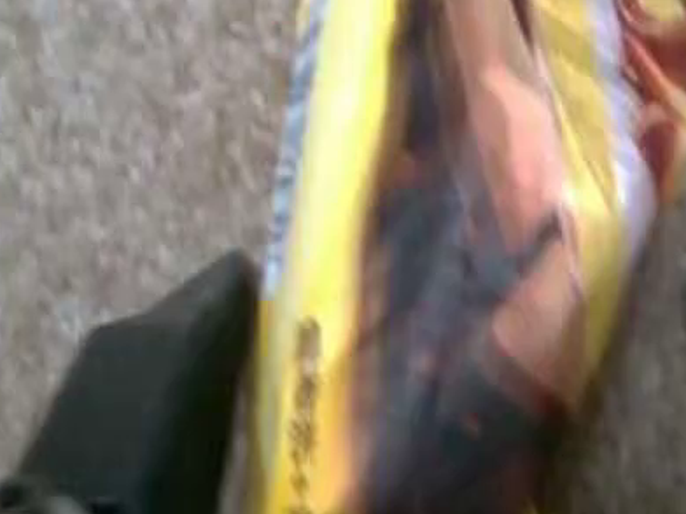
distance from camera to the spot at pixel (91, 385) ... 9.2 centimeters
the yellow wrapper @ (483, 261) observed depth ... 7.0 centimeters
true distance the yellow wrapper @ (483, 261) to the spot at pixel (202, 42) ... 7.7 centimeters
